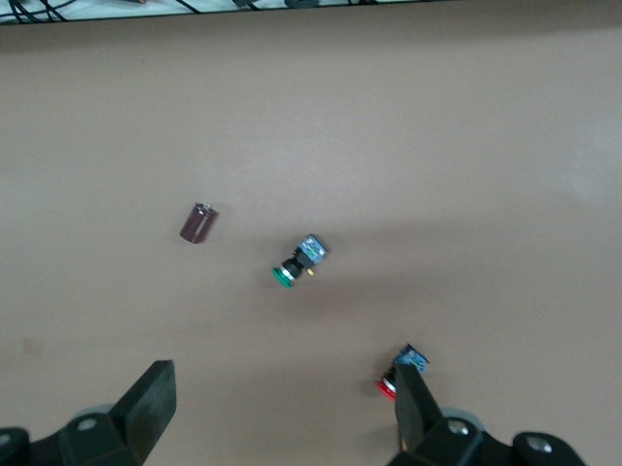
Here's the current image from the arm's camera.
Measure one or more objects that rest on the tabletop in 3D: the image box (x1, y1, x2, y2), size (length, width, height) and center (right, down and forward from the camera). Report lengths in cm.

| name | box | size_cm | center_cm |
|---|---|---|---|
| dark brown cylinder | [180, 203, 219, 244] | [5.5, 3.1, 2.5] | [-15.5, -1.4, 52.8] |

